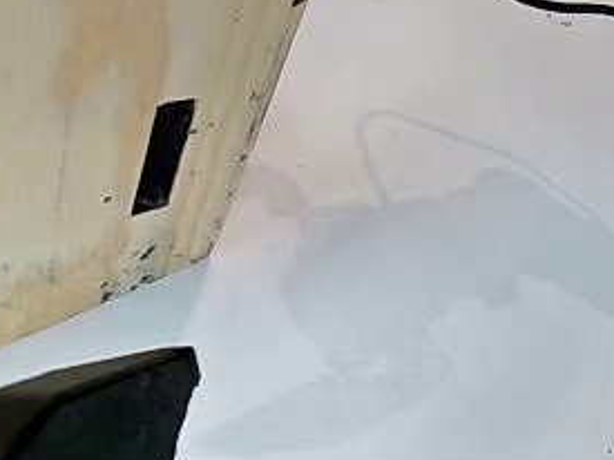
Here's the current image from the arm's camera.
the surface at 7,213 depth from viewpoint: 16.3 centimetres
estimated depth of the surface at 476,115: 37.3 centimetres
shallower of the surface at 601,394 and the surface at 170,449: the surface at 170,449
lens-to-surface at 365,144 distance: 31.8 centimetres
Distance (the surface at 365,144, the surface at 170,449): 23.9 centimetres
